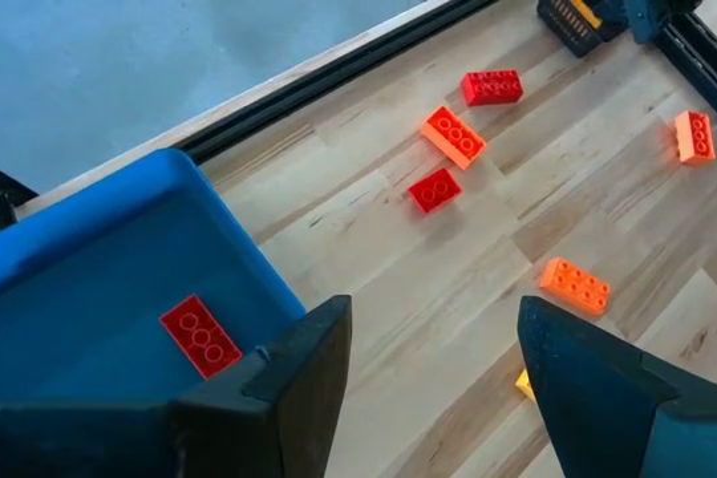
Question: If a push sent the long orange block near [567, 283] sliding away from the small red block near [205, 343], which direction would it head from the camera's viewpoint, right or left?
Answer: right

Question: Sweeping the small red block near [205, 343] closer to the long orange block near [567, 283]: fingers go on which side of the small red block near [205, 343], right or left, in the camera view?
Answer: left

